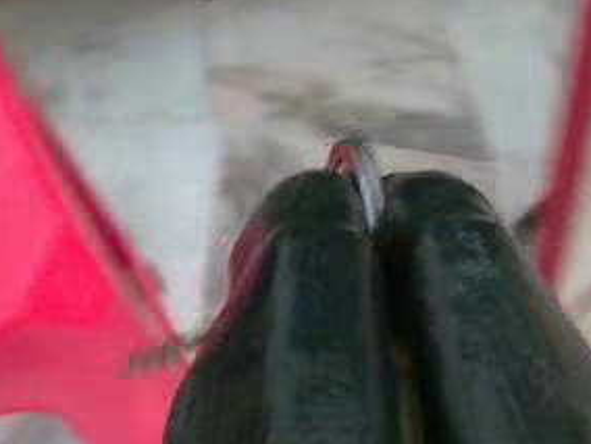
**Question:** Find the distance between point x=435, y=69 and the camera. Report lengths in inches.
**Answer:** 39.8

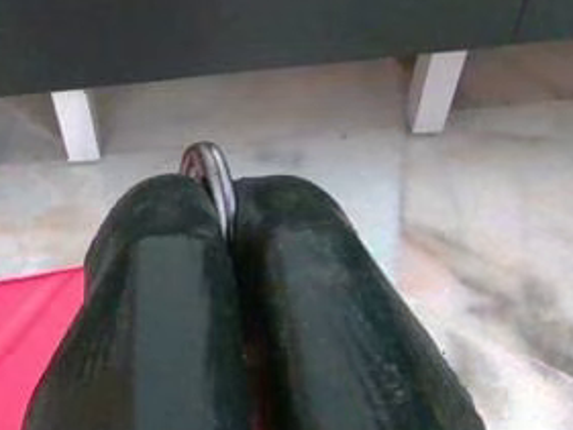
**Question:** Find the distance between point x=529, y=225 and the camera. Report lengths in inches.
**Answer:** 36.2

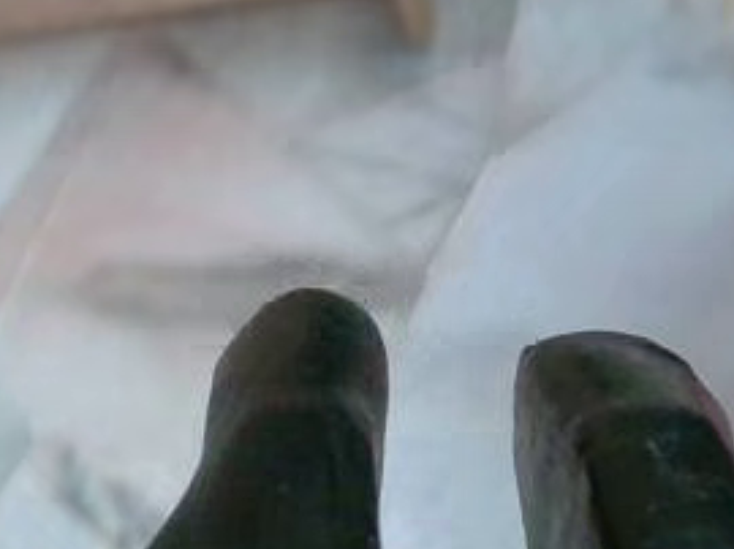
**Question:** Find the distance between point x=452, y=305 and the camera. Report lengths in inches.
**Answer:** 29.0

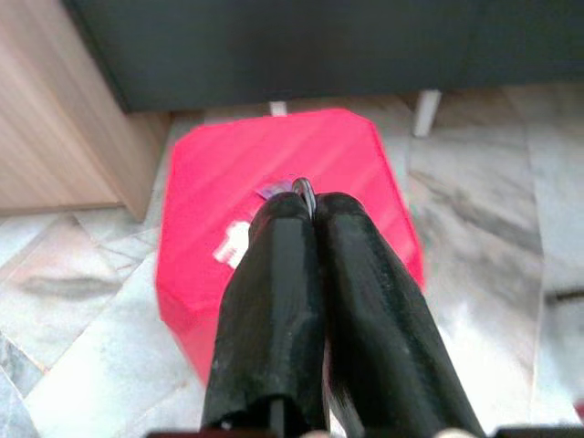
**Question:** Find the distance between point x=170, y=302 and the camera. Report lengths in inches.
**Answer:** 13.3

